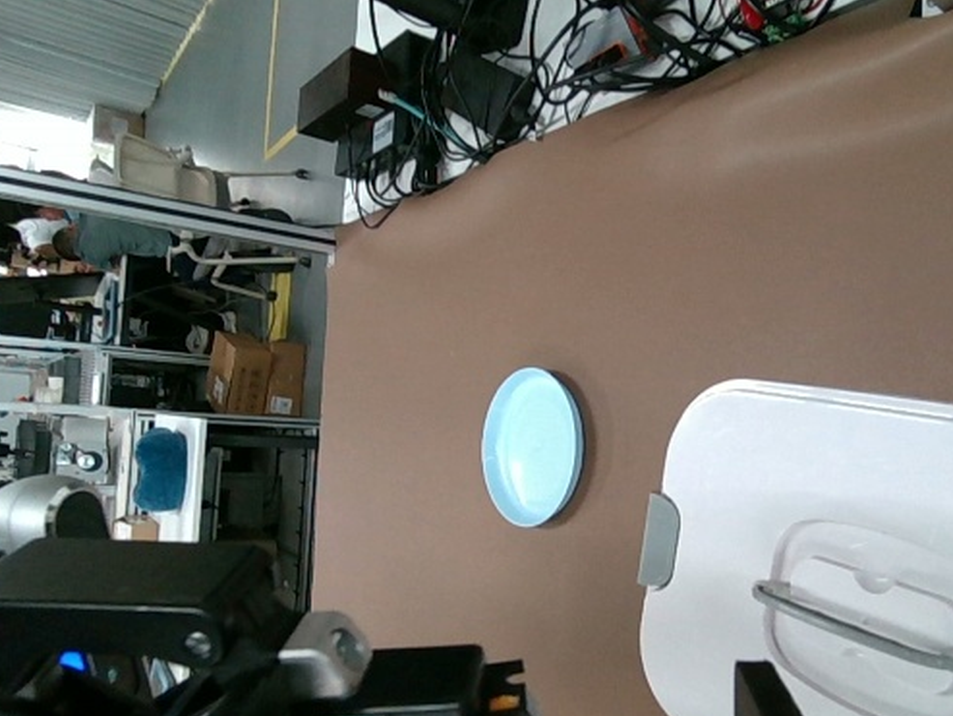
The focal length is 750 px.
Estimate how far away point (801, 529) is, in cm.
43.5
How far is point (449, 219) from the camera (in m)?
1.089
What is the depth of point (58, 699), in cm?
21.0
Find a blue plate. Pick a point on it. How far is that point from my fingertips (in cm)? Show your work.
Where the fingertips would meet: pixel (514, 676), depth ≈ 16.4 cm
Blue plate: pixel (534, 434), depth ≈ 88.0 cm
Ahead = object depth - fingertip depth = 88.0 - 16.4 = 71.6 cm
Right of the fingertips ≈ -2.3 cm
Down from the fingertips ≈ -2.4 cm
Total distance = √(ahead² + right² + down²) = √(71.6² + (-2.3)² + (-2.4)²) = 71.7 cm
